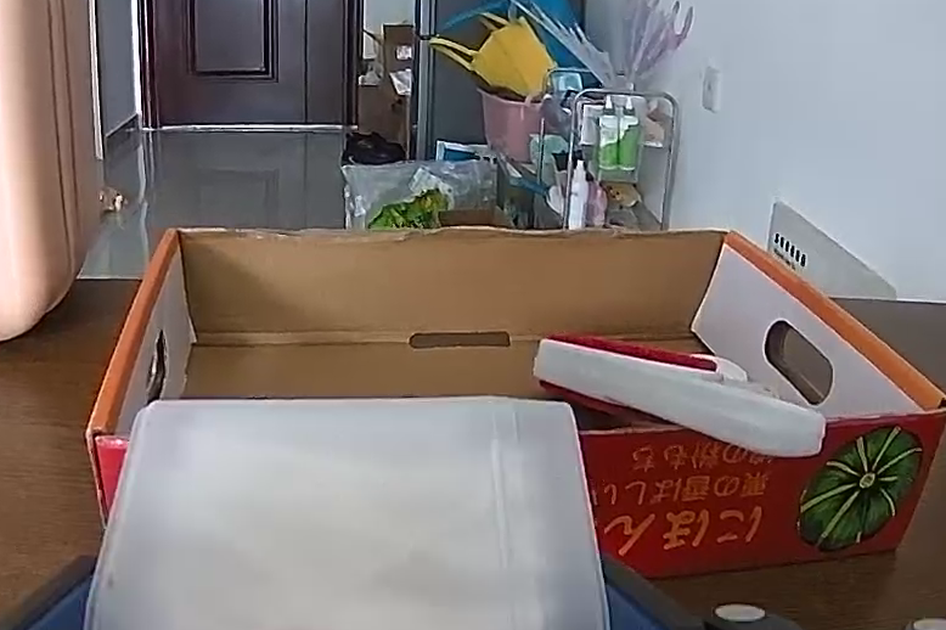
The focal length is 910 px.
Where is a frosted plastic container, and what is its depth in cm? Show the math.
Pixel: (314, 577)
Edges: (96, 578), (602, 578)
Apparent size = 602 − 96 = 506 px
True size ≈ 7.6 cm
Depth = focal length × true size / apparent size = 910 × 7.6 / 506 = 13.7 cm
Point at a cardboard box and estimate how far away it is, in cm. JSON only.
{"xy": [232, 313], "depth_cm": 50.5}
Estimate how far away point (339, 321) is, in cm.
51.1
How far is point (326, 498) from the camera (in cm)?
14.1
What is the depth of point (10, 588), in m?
0.319
